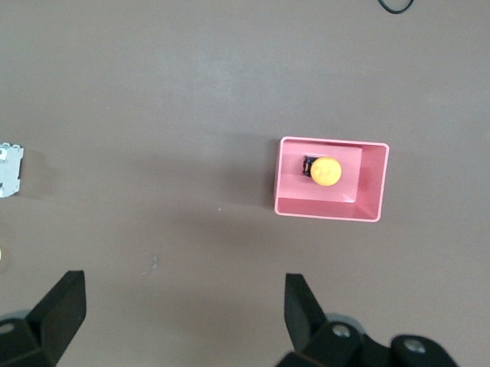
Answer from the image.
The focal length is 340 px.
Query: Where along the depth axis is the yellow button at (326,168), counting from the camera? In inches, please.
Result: 17.6 inches
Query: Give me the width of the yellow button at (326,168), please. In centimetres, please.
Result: 3.9 centimetres
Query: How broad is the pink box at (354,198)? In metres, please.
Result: 0.150 metres
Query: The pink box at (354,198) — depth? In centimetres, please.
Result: 52.9 centimetres
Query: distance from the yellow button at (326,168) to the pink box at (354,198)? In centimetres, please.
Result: 12.0 centimetres
